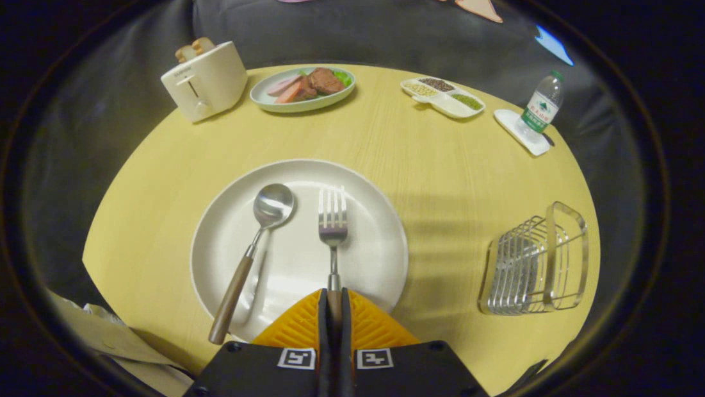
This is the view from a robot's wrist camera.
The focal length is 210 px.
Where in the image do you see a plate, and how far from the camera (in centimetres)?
column 372, row 256, 20.2 centimeters
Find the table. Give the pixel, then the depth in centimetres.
column 437, row 160, 27.7 centimeters
